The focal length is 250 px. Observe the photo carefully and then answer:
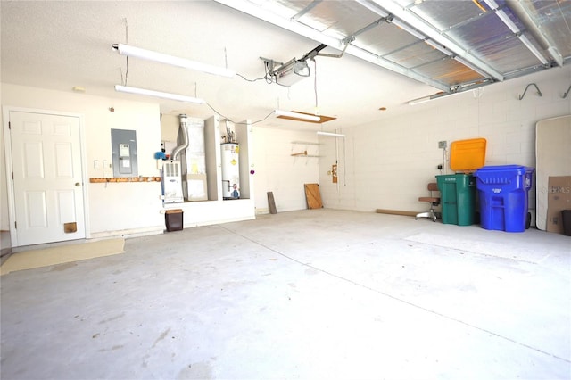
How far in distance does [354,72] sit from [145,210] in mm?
4829

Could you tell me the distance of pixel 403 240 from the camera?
4.02 m

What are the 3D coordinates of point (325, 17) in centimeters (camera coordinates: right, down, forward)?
(40, -174, 250)

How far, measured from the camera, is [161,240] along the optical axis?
4633 millimetres

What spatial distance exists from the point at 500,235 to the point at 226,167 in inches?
234

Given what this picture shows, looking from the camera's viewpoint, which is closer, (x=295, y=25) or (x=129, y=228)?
(x=295, y=25)

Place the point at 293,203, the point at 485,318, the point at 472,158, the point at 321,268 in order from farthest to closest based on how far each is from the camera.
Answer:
the point at 293,203, the point at 472,158, the point at 321,268, the point at 485,318

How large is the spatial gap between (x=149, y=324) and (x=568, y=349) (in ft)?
8.71

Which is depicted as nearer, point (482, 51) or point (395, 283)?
point (395, 283)

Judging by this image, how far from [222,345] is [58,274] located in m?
2.70

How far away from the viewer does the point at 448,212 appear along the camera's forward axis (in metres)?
5.32

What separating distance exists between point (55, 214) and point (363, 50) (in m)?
5.67

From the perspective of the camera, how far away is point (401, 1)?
90.9 inches

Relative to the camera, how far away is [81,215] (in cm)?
461

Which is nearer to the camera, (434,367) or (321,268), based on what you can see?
(434,367)

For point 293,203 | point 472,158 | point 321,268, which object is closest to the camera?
point 321,268

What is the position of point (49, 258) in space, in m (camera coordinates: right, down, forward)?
(-3.45, 1.00, 3.63)

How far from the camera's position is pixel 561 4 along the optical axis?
2404 millimetres

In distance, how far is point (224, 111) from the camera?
6.11 metres

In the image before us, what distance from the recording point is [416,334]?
1600 mm

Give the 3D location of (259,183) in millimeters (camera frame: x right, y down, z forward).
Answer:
(-847, -215, 7988)

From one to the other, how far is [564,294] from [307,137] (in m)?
7.68

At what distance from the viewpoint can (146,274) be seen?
2.86m
